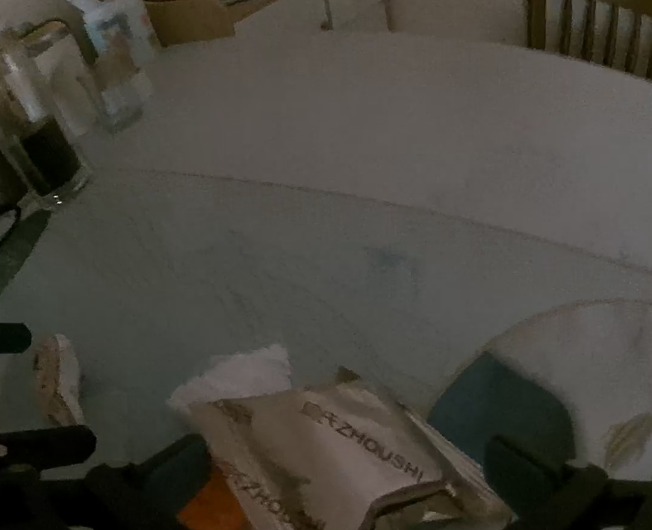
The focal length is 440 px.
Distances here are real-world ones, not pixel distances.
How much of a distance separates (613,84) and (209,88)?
431mm

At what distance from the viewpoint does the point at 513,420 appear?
17.5 cm

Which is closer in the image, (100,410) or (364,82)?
(100,410)

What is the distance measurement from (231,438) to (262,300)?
4.32 inches

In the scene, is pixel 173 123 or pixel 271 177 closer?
pixel 271 177

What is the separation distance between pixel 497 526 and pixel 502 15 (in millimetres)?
1125

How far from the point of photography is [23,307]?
0.291 metres

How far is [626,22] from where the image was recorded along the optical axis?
29.02 inches

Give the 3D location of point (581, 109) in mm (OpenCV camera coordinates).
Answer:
(219, -145, 332)

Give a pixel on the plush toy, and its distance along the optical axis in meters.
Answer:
[57,380], 0.193 meters

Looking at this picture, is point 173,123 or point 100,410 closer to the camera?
point 100,410

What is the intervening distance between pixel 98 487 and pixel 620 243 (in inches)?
10.97

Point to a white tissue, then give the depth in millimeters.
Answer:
(238, 375), 192 millimeters

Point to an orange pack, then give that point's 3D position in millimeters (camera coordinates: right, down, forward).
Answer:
[212, 511], at (-44, 89, 145)

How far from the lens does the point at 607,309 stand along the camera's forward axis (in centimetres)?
20.2

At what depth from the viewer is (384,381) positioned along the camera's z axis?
0.656 ft

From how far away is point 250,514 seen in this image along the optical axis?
0.119 metres

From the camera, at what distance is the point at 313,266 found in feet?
0.839

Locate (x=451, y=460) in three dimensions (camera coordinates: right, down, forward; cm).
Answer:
(4.7, 7.3, 15.3)

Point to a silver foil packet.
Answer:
(352, 465)

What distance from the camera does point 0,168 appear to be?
38.6 cm
